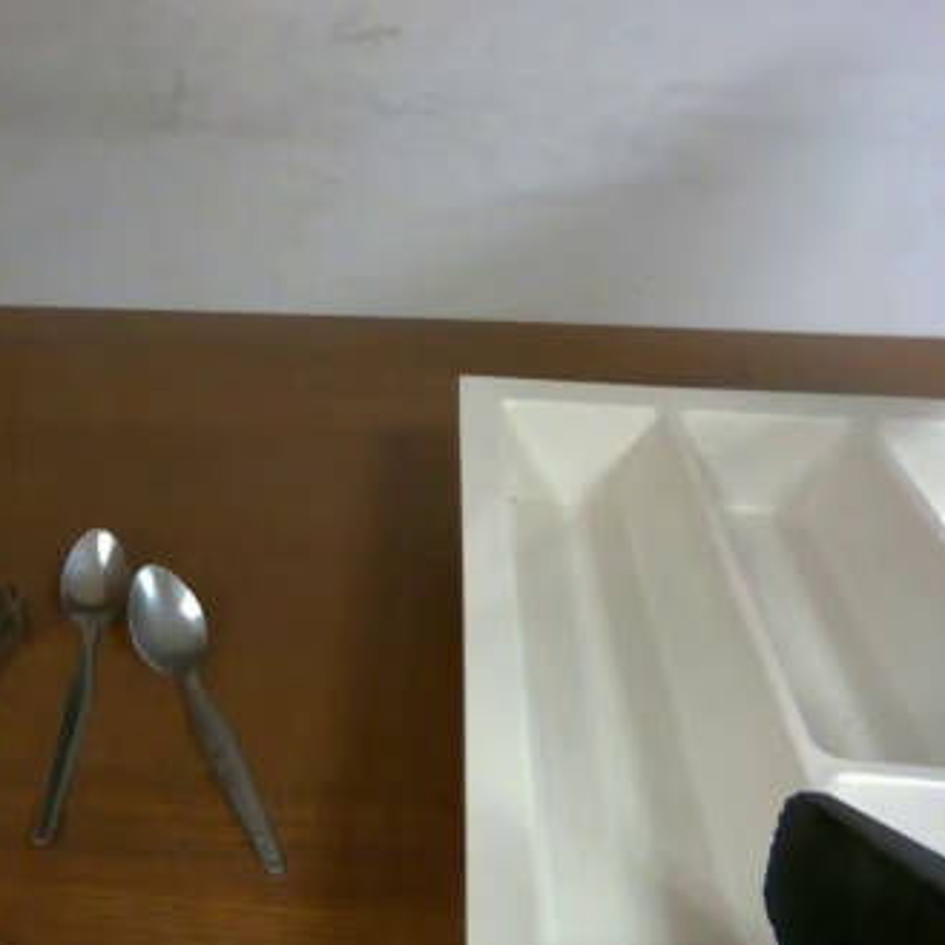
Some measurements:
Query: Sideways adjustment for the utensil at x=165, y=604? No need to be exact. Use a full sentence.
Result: The horizontal offset in the image from the tool tip to the utensil at x=165, y=604 is 6 cm to the left.
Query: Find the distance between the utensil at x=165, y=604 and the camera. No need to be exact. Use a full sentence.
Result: Looking through the camera, the utensil at x=165, y=604 is about 35 cm away.
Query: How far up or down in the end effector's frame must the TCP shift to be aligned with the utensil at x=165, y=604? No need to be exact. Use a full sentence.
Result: For the arm to point straight at the utensil at x=165, y=604, its up/down shift in gripper coordinates is 11 cm down.
